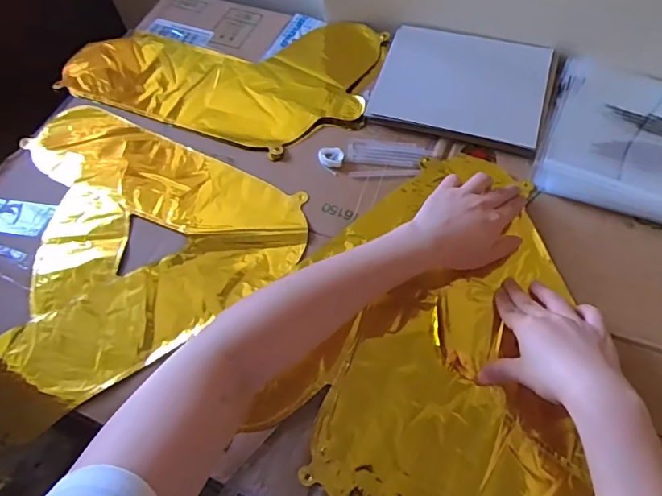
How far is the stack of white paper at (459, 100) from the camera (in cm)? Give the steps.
Opposite edges: (381, 68), (545, 103)
Physical span ≈ 20.2 cm
Span in pixels = √((545 − 381)² + (103 − 68)²) = 168 px
Focal length ≈ 490 px
Distance = focal length × physical span ÷ span in pixels = 490 × 20.2 ÷ 168 = 58.9 cm
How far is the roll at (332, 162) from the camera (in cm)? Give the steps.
Opposite edges: (317, 155), (344, 155)
Physical span ≈ 3.1 cm
Span in pixels = 344 − 317 = 27 px
Distance = focal length × physical span ÷ span in pixels = 490 × 3.1 ÷ 27 = 56.3 cm
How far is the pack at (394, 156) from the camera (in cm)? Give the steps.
Opposite edges: (345, 156), (441, 156)
Physical span ≈ 11.1 cm
Span in pixels = 441 − 345 = 96 px
Distance = focal length × physical span ÷ span in pixels = 490 × 11.1 ÷ 96 = 56.7 cm
